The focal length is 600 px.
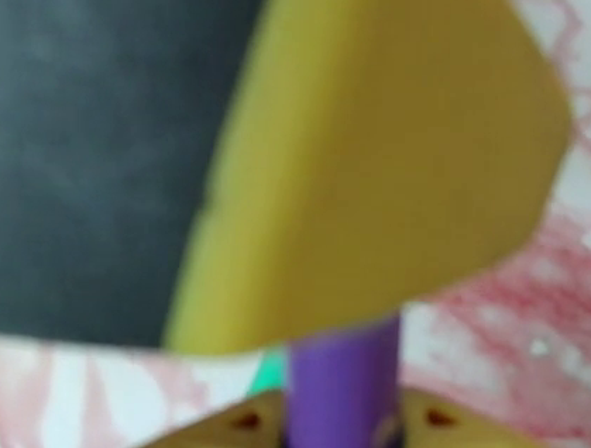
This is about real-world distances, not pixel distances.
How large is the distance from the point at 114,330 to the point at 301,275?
0.48 inches

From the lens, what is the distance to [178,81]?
0.101 ft

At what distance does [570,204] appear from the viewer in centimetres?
20.6

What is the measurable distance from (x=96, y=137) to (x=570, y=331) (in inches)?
7.77

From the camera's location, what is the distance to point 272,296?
0.035 meters

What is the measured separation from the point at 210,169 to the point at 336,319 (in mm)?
14

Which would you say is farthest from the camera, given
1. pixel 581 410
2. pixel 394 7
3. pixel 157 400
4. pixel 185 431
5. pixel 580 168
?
pixel 157 400

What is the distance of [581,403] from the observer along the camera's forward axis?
180mm

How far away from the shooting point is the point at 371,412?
0.225 ft

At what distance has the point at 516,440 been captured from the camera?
7.2 centimetres

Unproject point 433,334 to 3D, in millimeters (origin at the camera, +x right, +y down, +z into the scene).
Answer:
(49, 41, 208)

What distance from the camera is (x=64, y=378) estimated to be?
0.253 m

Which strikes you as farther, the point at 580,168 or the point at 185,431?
the point at 580,168

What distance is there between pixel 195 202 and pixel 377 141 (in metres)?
0.011

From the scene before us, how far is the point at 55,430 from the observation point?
244 millimetres

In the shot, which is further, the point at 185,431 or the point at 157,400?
the point at 157,400

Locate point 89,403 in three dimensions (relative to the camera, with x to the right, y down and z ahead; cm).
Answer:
(-9.3, 8.3, 24.4)

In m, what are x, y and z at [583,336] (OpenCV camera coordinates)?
(0.100, 0.043, 0.188)

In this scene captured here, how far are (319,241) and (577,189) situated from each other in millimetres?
203

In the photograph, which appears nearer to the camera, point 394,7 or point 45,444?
point 394,7

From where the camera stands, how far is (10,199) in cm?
3.3

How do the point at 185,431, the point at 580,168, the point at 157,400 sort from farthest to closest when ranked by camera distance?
1. the point at 157,400
2. the point at 580,168
3. the point at 185,431
